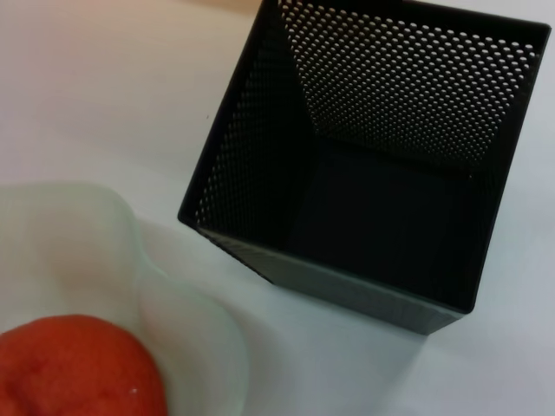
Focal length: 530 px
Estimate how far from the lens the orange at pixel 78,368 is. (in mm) 190 mm
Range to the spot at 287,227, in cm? 23.5 cm
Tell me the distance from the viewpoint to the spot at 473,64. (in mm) 172 mm
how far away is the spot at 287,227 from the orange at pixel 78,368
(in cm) 10.1 cm
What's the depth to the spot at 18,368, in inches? 7.1 in
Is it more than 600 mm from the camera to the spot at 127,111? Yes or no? no
